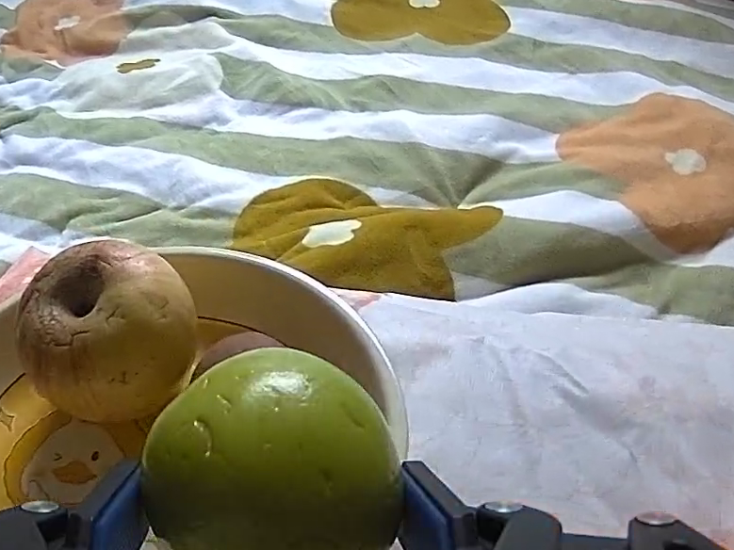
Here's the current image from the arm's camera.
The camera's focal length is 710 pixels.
To put the wrinkled tan apple near (107, 343) at the image centre by turning the camera, should the camera turn right or left?
Left

If the photo were rotated 180 degrees, would the wrinkled tan apple near (107, 343) be to the right or left of the green apple near (269, 470)?
Right

Cutting a taut straight cable from the camera to each object, which object, the wrinkled tan apple near (107, 343) or the green apple near (269, 470), gets the longer cable?
The wrinkled tan apple

Which has less clearance from the photo's bottom edge, the wrinkled tan apple near (107, 343) or the green apple near (269, 470)?
The green apple

